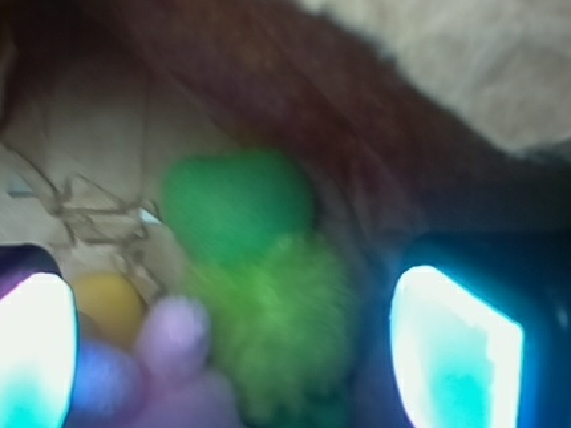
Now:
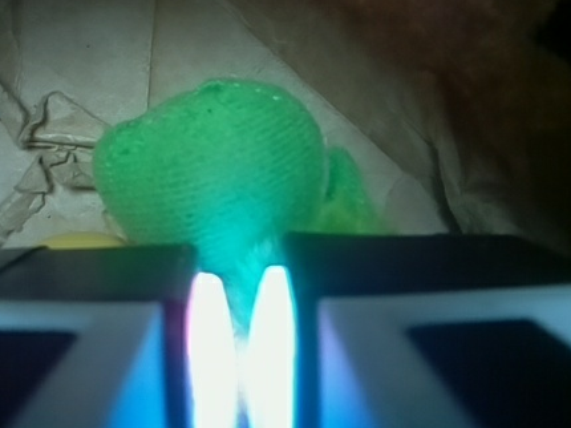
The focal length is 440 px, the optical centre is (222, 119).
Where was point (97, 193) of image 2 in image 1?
[106, 245]
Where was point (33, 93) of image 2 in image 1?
[59, 175]
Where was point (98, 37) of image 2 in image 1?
[105, 132]
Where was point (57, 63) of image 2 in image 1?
[76, 152]
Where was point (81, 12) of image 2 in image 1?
[92, 114]
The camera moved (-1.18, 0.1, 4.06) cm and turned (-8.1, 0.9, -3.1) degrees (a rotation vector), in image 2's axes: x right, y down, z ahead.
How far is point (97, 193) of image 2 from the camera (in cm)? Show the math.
Match in image 1: (106, 245)
Lens distortion: small
Without the rotation = (106, 245) rotated by (8.1, -0.9, 3.1) degrees = (97, 174)
Disparity in y = 174 - 193 = -19 px
Pixels from centre = 174 - 119 = 55 px
Depth = (focal length × move down - pixels from centre × move ahead) / disparity = (440 × 0.1 - 55 × 4.06) / (-19) = (44 - 223.3) / (-19) = -179.3 / (-19) = 9.4 cm
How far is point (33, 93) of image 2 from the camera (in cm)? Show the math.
Match in image 1: (59, 175)
Lens distortion: small
Without the rotation = (59, 175) rotated by (8.1, -0.9, 3.1) degrees = (51, 104)
Disparity in x = 51 - 33 = 18 px
Pixels from centre = 51 - 222 = -171 px
Depth = (focal length × move right - pixels from centre × move ahead) / disparity = (440 × (-1.18) - (-171) × 4.06) / 18 = (-519.2 - (-694.26)) / 18 = 175.06 / 18 = 9.7 cm
